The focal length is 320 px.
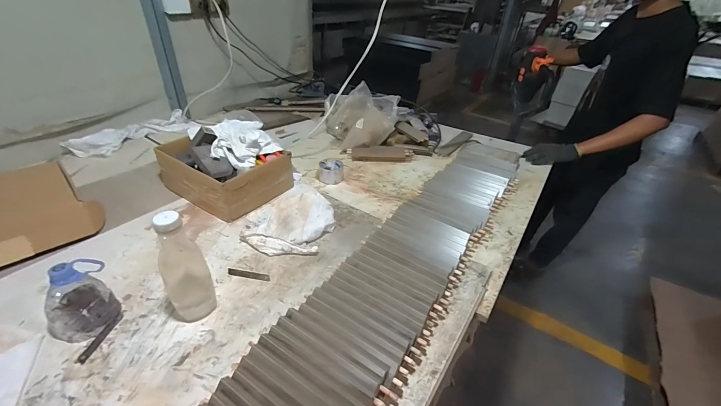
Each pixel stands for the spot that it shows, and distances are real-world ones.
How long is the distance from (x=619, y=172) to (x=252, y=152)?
174.2 cm

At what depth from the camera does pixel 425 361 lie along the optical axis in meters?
0.571

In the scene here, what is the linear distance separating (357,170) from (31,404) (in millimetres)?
967

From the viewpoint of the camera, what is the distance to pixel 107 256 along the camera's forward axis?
0.738 meters

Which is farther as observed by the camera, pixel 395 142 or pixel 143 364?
pixel 395 142

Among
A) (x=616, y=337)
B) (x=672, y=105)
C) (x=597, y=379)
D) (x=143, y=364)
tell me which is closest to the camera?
(x=143, y=364)

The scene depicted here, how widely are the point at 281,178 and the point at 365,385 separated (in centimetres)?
64.3

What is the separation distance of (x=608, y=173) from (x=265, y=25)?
6.120 ft

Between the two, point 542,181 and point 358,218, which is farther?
point 542,181

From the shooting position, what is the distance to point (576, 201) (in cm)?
178.0

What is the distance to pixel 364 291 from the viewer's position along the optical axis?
63.5 cm

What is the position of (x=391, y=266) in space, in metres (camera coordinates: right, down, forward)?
(0.067, 0.138, 0.693)

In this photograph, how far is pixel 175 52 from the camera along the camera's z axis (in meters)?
1.226

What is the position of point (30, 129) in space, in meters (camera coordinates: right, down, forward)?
(-1.139, -0.252, 1.100)

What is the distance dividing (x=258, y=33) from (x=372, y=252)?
4.415 feet

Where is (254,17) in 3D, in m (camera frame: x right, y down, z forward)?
(-0.500, -0.869, 1.500)

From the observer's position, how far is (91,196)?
0.986 metres

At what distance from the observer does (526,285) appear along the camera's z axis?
2065 millimetres

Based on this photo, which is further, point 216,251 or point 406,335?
point 216,251

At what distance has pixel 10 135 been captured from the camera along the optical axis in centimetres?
107.5

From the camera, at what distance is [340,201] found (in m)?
0.988

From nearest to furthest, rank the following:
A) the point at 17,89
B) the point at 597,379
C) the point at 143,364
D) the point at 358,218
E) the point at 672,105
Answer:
the point at 143,364 < the point at 358,218 < the point at 17,89 < the point at 672,105 < the point at 597,379

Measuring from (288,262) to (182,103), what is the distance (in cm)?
97.5
